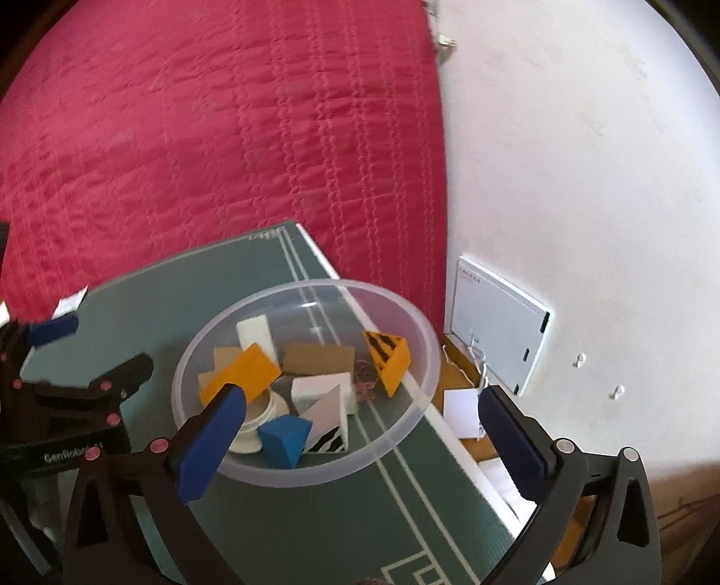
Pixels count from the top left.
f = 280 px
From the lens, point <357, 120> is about 64 cm away.
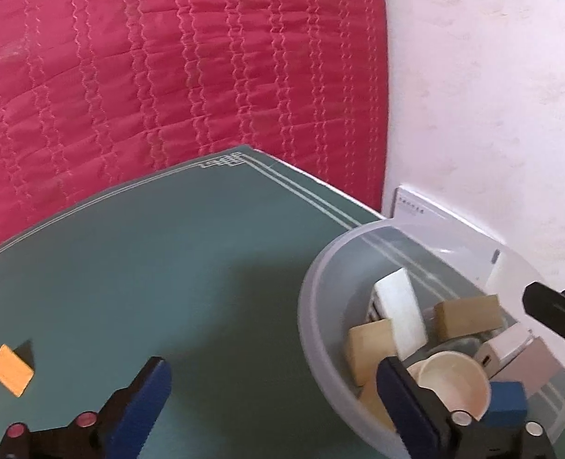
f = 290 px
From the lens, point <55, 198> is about 44 cm away.
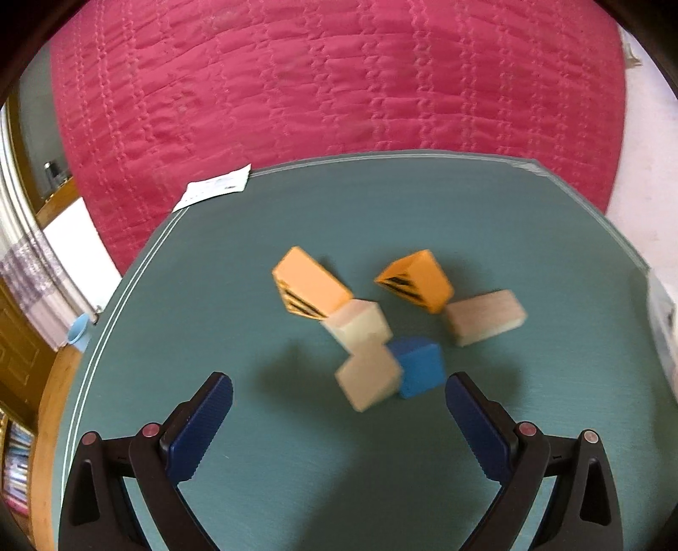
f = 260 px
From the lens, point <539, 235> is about 24 cm away.
